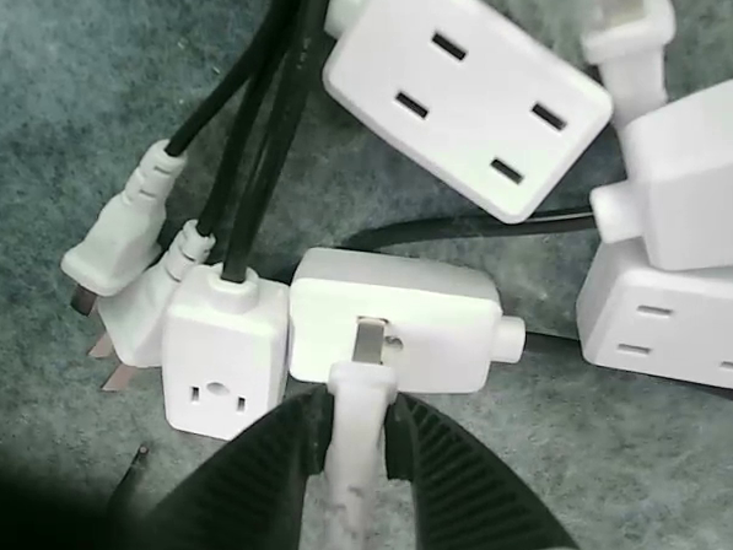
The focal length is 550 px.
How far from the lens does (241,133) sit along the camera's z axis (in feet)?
0.412

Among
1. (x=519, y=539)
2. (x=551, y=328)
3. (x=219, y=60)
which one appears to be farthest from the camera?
(x=551, y=328)

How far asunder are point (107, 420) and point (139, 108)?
130 millimetres

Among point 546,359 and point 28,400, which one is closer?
point 546,359

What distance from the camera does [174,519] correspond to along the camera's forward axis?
0.083m

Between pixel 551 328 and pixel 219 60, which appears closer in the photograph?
pixel 219 60

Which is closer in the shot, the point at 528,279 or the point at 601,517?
the point at 528,279

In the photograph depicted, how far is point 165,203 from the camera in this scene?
0.147 metres

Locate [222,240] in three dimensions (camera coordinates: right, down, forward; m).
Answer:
(-0.038, -0.009, 0.148)

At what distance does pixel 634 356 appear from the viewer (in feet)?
0.413

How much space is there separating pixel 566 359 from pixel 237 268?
0.087 m

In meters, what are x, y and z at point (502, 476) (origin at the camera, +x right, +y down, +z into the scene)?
(0.022, 0.033, 0.090)

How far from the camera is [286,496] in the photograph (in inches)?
3.59

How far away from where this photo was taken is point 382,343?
0.129 metres

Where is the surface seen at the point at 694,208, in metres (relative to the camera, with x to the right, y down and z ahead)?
(0.060, -0.012, 0.100)

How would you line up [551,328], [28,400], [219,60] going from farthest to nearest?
[28,400]
[551,328]
[219,60]

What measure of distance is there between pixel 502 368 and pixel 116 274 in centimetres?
10.3

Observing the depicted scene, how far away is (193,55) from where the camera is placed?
120 millimetres

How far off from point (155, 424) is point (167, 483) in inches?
1.45

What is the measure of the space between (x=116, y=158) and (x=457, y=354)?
9.7 cm

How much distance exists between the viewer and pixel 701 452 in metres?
0.151

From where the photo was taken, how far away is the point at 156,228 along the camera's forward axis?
0.139m

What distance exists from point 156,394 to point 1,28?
0.386ft
